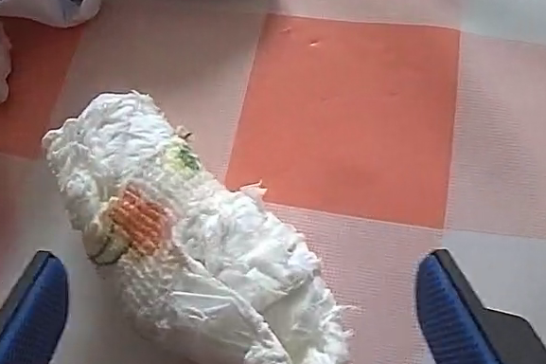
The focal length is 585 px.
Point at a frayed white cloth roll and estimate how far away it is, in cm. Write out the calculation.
Position in the image: (198, 243)
Endpoints: (134, 321), (263, 202)
Size in pixels = sqrt((263 - 134)**2 + (321 - 202)**2) = 176 px
Real size ~ 3.7 cm
Depth = focal length * real size / size in pixels = 585 * 3.7 / 176 = 12.3 cm
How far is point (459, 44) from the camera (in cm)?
15.3
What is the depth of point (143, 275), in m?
0.12
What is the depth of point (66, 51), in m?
0.17
